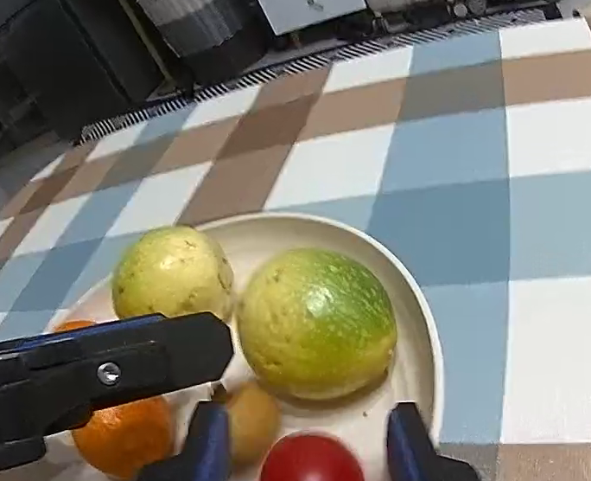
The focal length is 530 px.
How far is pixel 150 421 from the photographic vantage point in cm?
17.2

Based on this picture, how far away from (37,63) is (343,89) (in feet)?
7.284

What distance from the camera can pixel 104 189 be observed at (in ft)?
1.386

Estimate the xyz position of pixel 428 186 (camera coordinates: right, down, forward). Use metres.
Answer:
(0.064, -0.026, 0.249)

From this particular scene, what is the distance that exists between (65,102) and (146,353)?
2.432m

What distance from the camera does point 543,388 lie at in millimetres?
151

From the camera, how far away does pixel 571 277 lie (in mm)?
176

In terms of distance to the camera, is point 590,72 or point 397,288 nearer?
point 397,288

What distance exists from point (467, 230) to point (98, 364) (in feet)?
0.522

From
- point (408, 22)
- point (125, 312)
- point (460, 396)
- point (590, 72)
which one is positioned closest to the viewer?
point (460, 396)

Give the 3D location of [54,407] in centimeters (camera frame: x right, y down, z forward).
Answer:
(-5.5, 3.7, 10.7)

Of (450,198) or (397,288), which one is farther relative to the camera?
(450,198)

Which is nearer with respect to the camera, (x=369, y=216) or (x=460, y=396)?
(x=460, y=396)

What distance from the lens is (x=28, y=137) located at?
2614 mm

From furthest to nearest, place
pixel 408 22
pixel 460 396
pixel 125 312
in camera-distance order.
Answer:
pixel 408 22 > pixel 125 312 > pixel 460 396

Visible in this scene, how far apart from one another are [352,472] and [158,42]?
2214mm

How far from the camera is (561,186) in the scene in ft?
0.694

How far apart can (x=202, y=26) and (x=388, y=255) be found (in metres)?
1.888

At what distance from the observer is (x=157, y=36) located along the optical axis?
6.744ft

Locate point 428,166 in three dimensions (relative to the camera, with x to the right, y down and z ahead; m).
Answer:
(0.066, -0.038, 0.261)

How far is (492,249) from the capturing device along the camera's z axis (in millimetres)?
202

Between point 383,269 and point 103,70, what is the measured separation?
7.141ft

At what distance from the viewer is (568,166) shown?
220 mm
